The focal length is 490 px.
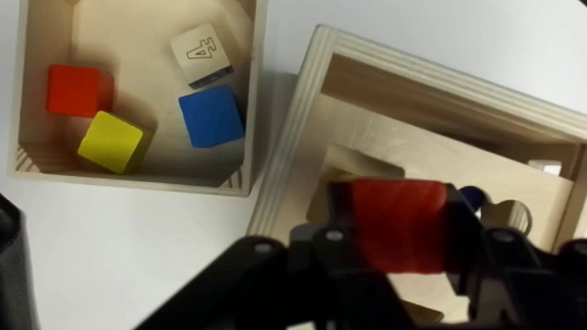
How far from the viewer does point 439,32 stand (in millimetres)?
345

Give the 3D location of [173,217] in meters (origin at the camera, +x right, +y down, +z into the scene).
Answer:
(-0.083, 0.036, 0.338)

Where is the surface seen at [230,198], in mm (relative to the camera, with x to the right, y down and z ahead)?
(-44, 24, 340)

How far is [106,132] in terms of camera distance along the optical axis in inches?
11.88

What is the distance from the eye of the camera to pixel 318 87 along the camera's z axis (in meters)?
0.20

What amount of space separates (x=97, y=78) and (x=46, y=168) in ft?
0.20

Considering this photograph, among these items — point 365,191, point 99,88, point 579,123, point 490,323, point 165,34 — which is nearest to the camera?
point 490,323

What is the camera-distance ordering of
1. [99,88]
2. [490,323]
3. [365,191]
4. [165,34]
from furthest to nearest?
1. [165,34]
2. [99,88]
3. [365,191]
4. [490,323]

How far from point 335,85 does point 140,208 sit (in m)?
0.17

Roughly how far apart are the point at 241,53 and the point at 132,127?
0.09m

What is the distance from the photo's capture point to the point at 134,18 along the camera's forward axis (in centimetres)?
32.9

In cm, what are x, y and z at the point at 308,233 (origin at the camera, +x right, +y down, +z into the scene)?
(0.4, 2.0, 13.9)

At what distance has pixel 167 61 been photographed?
1.088 feet

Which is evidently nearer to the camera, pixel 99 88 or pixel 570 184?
pixel 570 184

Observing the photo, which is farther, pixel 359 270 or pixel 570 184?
pixel 570 184

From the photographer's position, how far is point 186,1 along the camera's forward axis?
33.0 cm

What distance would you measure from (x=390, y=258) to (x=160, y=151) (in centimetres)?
22.4

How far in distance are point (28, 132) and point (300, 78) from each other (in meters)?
0.17

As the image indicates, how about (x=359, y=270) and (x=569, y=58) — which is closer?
(x=359, y=270)

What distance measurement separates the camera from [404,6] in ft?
1.12

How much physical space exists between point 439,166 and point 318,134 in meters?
0.06

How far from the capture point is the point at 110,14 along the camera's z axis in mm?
328

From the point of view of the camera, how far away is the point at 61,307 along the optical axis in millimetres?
334
